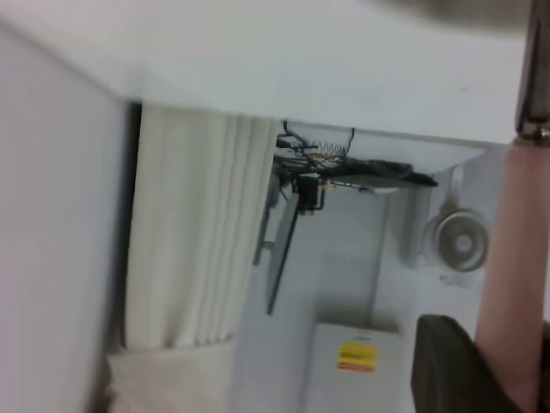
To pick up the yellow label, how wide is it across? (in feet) 0.5
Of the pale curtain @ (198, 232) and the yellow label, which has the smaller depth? pale curtain
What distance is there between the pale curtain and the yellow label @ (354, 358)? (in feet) 5.7
